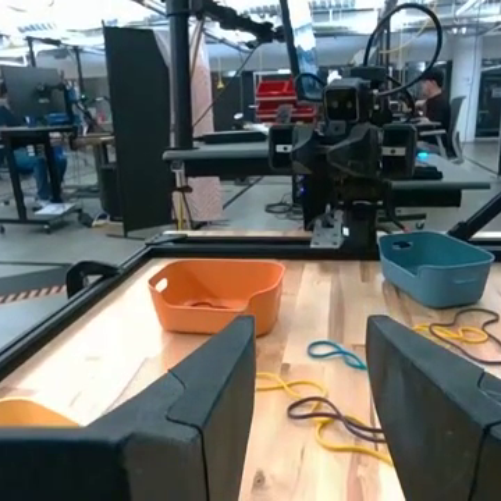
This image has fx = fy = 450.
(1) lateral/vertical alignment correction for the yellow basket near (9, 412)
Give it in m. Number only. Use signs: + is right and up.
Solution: [-0.192, -0.153]
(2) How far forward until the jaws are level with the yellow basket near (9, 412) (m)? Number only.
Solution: 0.156
